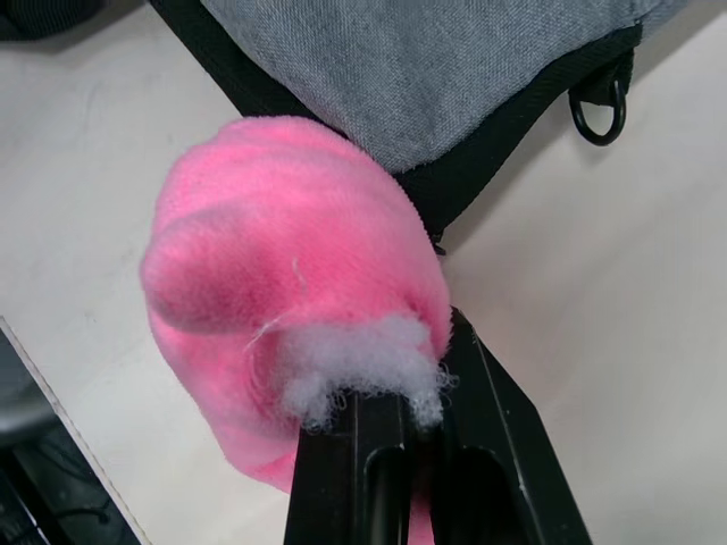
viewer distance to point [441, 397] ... 6.2 centimetres.
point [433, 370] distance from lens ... 6.3 centimetres.
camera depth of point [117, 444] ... 14.5 centimetres.
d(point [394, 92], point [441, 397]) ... 6.6 centimetres.
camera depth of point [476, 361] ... 6.8 centimetres.
